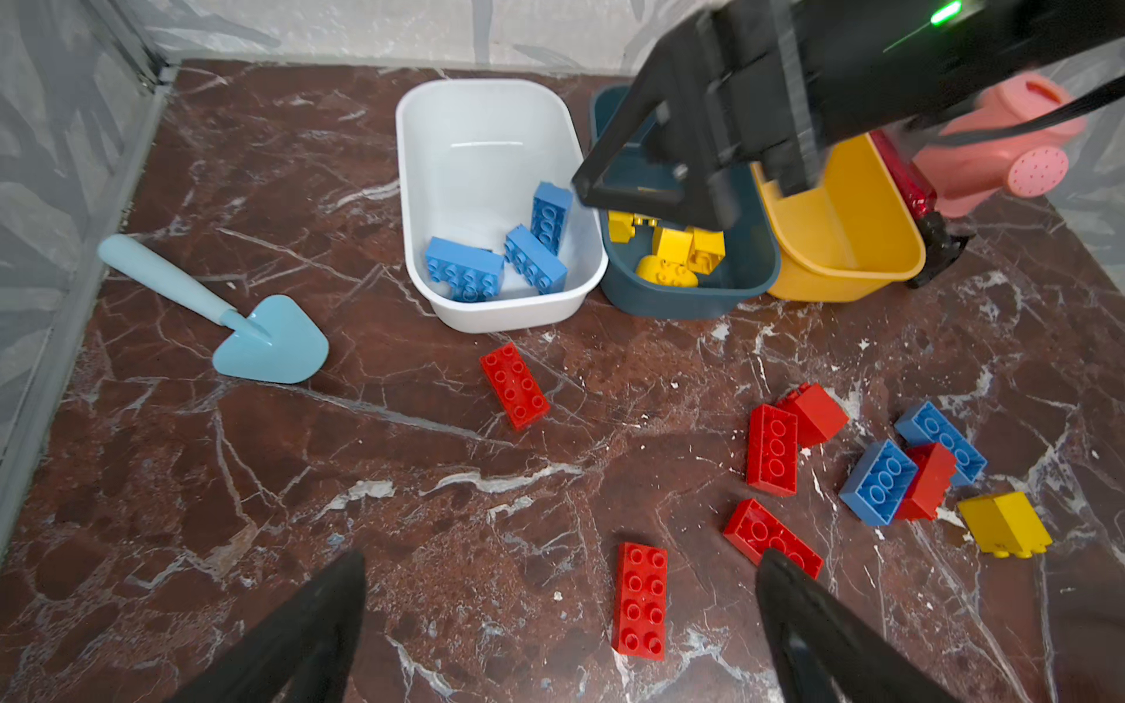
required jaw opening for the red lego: 1.4 inches
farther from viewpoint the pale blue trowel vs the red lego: The pale blue trowel
